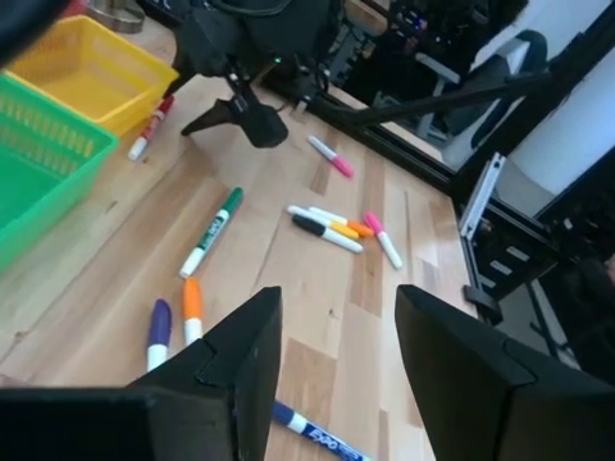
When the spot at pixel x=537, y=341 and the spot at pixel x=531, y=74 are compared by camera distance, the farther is the spot at pixel x=537, y=341.
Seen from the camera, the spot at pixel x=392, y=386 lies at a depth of 36.5 cm.
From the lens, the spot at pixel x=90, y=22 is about 41.9 cm away.
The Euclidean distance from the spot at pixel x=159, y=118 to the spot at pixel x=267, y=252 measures 19.4 cm.
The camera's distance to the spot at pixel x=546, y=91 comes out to 61.3 cm.
